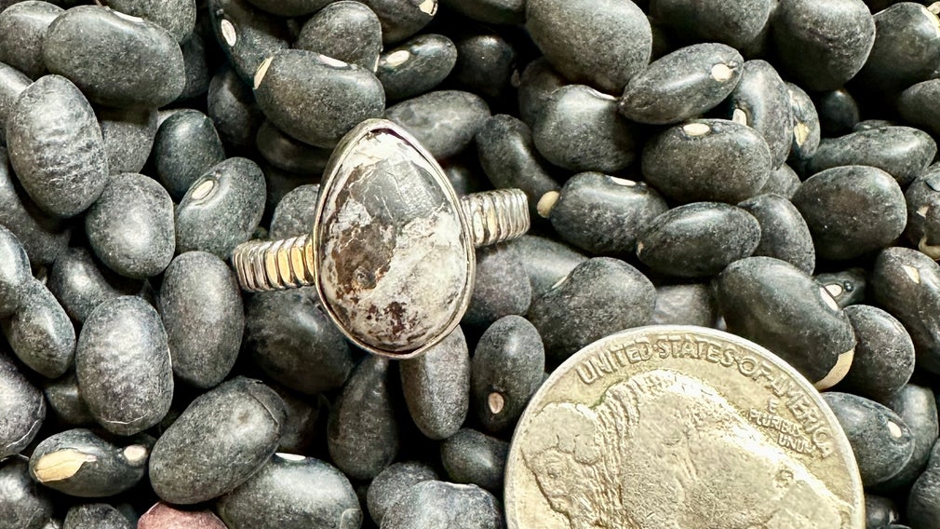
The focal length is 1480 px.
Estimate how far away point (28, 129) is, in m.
0.088
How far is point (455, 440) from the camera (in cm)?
9.0
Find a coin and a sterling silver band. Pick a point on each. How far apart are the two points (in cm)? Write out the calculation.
Coin: pixel (685, 505), depth ≈ 8.7 cm
Sterling silver band: pixel (300, 250), depth ≈ 8.6 cm
Offset in the image plane ≈ 2.7 cm
Depth offset = 8.7 - 8.6 = 0.1 cm
Straight-line distance = sqrt(offset in the image plane^2 + depth offset^2) = sqrt(2.7^2 + 0.1^2) = 2.7 cm
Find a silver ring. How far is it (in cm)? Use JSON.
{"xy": [385, 241], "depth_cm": 8.2}
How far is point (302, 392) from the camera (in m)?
0.092
